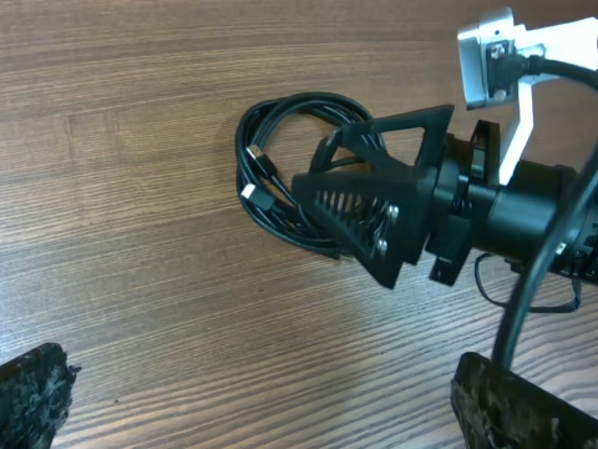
Along the viewing direction, how far away is the spot at x=96, y=331?
(A) 61 centimeters (B) 28 centimeters
B
Please report the distance between the lens and the spot at x=477, y=404.
(A) 5 centimeters (B) 17 centimeters (C) 31 centimeters (D) 9 centimeters
D
Can you tell me which is farther away, the spot at x=261, y=54 or the spot at x=457, y=374?
(A) the spot at x=457, y=374 (B) the spot at x=261, y=54
B
Range to the spot at x=404, y=284?
(A) 37 centimeters (B) 56 centimeters
A
